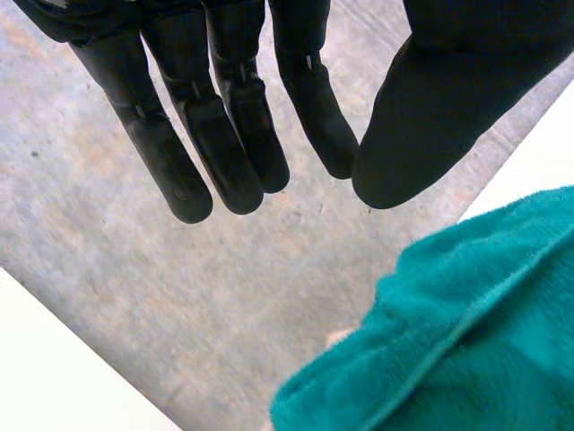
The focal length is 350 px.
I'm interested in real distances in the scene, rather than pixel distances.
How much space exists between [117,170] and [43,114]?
0.389 feet

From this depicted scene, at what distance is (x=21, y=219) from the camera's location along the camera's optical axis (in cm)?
43.4

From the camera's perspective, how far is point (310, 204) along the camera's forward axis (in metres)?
0.465

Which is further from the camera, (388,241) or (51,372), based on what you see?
(388,241)

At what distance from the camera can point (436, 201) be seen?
18.88 inches

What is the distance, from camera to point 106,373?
0.396 meters

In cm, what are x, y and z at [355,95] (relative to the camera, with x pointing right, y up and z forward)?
(9.3, 16.9, 48.2)

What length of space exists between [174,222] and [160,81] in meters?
0.187

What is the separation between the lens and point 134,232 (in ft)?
1.457

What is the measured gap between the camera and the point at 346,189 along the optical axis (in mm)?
470

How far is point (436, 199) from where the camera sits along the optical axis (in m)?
0.480

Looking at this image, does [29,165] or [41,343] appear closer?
[41,343]

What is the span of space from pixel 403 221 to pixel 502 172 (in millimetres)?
149

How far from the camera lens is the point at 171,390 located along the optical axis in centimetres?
43.3

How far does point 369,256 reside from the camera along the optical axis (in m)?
0.466

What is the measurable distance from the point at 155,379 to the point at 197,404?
6.1 cm

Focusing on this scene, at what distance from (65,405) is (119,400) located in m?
0.074

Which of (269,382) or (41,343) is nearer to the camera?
(41,343)

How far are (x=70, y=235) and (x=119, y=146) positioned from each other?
0.418 ft

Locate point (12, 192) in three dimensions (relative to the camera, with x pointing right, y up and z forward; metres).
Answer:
(-0.344, 0.032, 0.436)

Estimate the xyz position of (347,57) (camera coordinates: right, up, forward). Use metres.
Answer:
(0.083, 0.223, 0.486)
